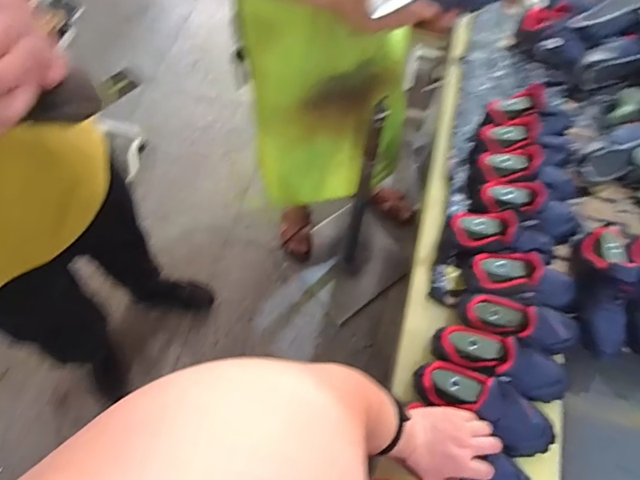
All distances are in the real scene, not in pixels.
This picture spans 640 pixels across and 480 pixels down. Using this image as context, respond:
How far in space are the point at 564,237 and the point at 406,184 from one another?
34.02 inches

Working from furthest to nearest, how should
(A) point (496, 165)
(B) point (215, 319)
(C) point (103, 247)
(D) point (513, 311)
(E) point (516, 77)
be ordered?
(B) point (215, 319) → (C) point (103, 247) → (E) point (516, 77) → (A) point (496, 165) → (D) point (513, 311)

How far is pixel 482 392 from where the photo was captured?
591mm

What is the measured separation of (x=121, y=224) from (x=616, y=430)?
1.10m

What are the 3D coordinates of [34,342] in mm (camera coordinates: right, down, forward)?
(-599, 215, 900)

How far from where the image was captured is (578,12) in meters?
0.94

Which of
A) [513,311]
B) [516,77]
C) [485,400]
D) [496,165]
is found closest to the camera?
[485,400]

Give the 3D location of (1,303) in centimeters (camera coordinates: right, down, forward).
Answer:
(-57.2, 11.4, 77.2)

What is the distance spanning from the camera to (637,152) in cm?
83.9

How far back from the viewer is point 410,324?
722 millimetres

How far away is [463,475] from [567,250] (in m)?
0.45

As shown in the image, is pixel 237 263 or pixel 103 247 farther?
pixel 237 263

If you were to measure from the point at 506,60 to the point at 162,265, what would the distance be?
125.6cm

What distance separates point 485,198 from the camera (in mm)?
753

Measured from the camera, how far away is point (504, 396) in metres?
0.58

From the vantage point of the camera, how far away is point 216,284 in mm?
1529

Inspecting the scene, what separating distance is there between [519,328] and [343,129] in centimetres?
65.7

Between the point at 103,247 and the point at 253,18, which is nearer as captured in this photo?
the point at 253,18

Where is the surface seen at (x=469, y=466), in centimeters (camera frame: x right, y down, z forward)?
(19.1, 29.0, 53.9)

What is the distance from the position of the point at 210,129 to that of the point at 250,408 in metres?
1.79

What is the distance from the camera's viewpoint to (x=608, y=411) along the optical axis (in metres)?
0.69

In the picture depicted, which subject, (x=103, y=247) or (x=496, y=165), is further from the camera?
(x=103, y=247)

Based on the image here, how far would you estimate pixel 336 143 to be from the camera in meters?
1.11
